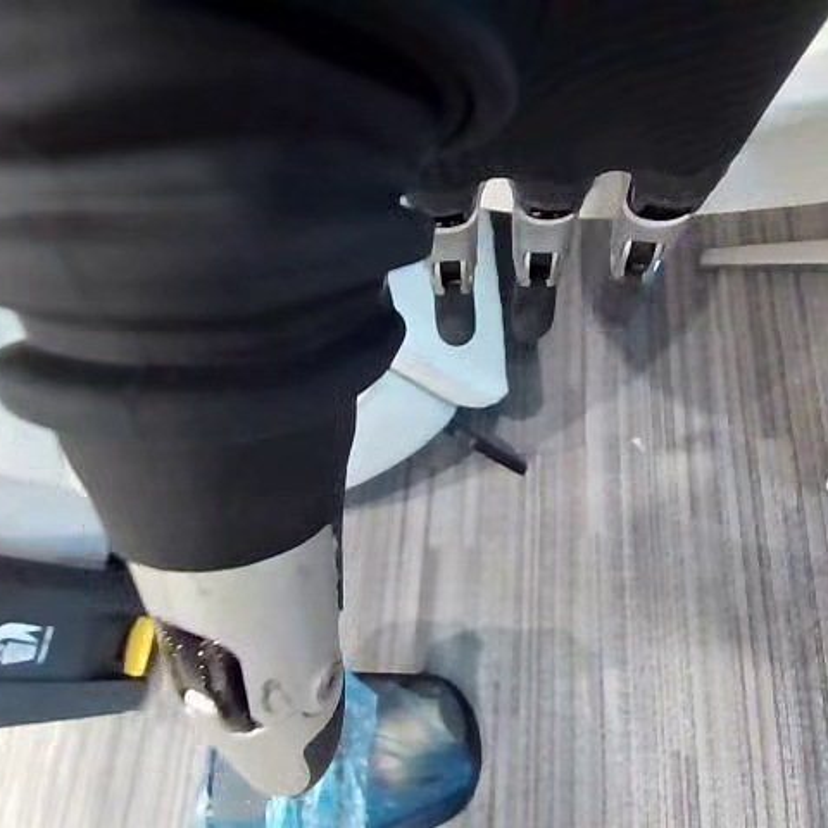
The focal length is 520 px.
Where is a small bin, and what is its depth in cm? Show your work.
Pixel: (28, 642)
Edge pixels: (36, 563), (36, 721)
Apparent span = 721 - 563 = 158 px
Actual span ≈ 31.5 cm
Distance from the camera = focal length * actual span / apparent span = 520 * 31.5 / 158 = 103.7 cm
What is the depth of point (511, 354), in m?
0.808
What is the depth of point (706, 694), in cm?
54.4
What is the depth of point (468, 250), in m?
0.133
